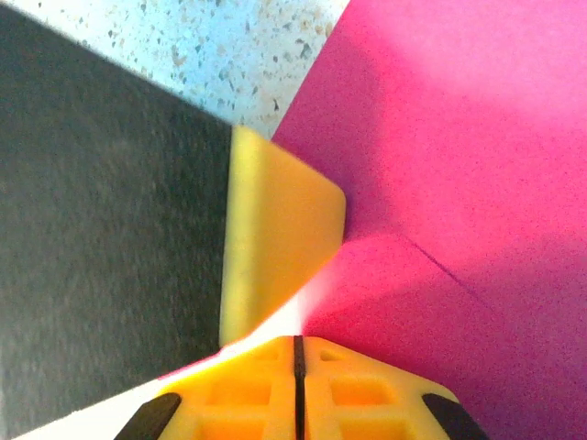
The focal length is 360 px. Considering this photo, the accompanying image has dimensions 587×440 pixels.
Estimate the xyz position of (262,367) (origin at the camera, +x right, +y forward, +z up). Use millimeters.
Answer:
(-7, 73, -29)

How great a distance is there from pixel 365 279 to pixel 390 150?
0.100 feet

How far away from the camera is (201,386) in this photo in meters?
0.07

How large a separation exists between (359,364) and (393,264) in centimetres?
2.3

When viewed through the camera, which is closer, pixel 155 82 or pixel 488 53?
pixel 488 53

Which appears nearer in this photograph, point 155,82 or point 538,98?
point 538,98

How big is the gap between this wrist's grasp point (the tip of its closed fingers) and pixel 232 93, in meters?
0.07

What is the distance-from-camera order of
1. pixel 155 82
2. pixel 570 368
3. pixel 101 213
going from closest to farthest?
pixel 101 213
pixel 570 368
pixel 155 82

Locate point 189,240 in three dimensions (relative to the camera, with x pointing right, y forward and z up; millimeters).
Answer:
(-15, 51, -2)

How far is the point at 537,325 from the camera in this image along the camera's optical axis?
6.8cm

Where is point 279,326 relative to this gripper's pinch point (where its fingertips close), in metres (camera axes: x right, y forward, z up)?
(-0.006, 0.007, 0.006)

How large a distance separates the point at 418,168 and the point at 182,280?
0.06 m

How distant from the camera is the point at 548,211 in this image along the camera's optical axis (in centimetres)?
6.6

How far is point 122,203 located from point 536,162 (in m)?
0.07

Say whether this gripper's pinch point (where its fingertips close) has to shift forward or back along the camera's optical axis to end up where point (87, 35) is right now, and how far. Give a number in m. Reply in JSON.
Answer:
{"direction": "forward", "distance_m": 0.047}

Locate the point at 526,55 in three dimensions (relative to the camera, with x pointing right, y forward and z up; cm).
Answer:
(4.4, 6.7, 3.2)

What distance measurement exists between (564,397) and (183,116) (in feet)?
0.27

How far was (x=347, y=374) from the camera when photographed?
0.231 ft

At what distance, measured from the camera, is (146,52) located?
12.2 cm

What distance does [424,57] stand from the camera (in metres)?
0.08

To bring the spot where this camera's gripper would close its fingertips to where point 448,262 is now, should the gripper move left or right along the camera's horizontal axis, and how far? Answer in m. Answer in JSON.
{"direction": "right", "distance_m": 0.031}

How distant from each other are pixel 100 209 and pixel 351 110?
0.199 ft

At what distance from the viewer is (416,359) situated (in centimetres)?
8.0

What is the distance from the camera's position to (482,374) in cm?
7.3

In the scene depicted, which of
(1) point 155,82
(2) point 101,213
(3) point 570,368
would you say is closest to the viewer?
(2) point 101,213

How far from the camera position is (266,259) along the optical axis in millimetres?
57

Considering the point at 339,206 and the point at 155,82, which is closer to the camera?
the point at 339,206
